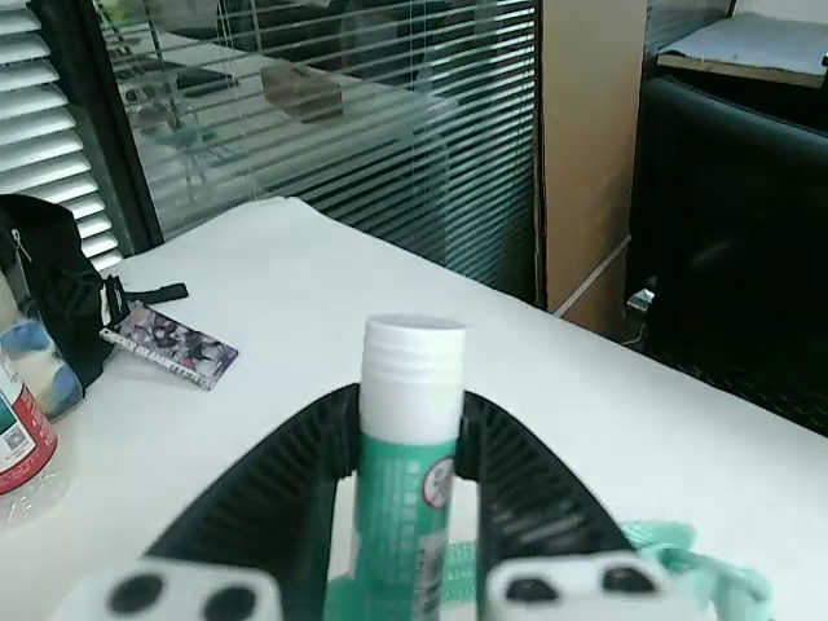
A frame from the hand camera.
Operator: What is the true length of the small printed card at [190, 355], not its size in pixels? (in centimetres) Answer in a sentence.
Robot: In real life, the small printed card at [190, 355] is about 9.3 cm long.
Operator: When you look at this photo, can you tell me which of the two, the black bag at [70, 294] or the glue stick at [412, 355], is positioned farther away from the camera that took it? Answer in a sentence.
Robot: Of the black bag at [70, 294] and the glue stick at [412, 355], the more distant from the viewpoint is the black bag.
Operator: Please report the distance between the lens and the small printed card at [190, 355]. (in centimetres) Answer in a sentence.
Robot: The depth of the small printed card at [190, 355] is 50.6 cm.
